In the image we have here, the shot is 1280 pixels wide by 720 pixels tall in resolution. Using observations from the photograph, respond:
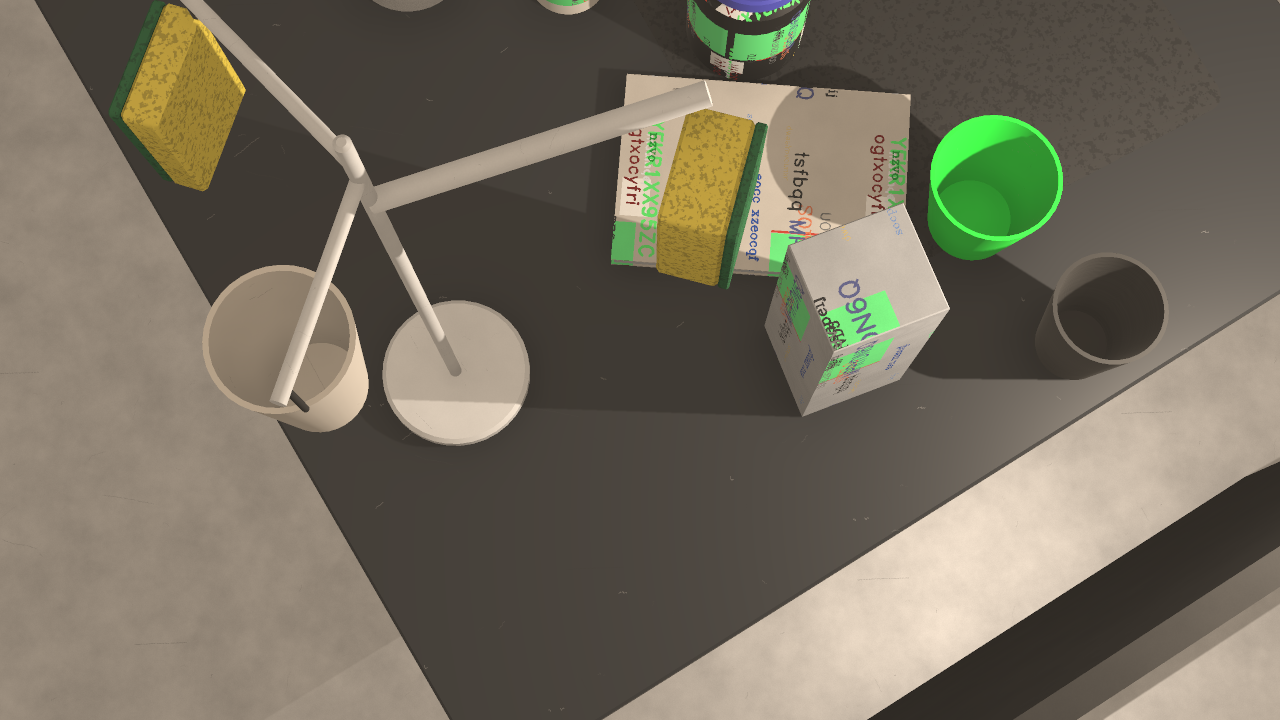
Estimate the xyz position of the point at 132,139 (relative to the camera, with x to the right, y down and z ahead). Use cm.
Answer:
(-25.3, -11.0, 82.8)

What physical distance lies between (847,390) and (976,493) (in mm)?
707

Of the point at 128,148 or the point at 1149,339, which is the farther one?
the point at 128,148

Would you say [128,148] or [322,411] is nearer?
[322,411]

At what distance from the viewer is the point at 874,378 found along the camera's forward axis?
1.141 meters

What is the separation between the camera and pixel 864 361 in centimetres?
105.9

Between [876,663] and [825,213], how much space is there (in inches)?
28.15

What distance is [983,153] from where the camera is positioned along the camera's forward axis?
3.877 feet

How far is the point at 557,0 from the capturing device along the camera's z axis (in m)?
1.232

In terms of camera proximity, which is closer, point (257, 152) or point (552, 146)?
point (552, 146)

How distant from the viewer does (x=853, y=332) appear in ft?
3.250

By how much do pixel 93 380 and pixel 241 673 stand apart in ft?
1.202

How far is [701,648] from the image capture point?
1148 millimetres

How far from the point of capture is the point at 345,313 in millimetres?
808

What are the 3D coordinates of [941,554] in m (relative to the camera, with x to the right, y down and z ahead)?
(0.325, 0.210, 1.791)

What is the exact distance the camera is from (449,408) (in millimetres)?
1172

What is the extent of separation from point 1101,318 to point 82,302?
116.4 cm
